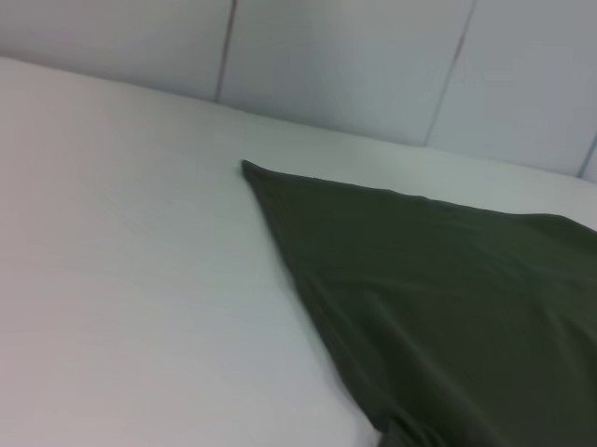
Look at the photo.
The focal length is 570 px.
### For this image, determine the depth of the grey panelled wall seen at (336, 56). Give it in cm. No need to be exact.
95 centimetres

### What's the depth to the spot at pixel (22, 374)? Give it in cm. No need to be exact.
27 centimetres

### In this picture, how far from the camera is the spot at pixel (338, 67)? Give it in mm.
957 millimetres

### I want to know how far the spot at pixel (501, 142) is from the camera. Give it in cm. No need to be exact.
111 centimetres

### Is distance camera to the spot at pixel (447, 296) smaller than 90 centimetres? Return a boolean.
true

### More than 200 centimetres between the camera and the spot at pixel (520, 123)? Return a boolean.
false

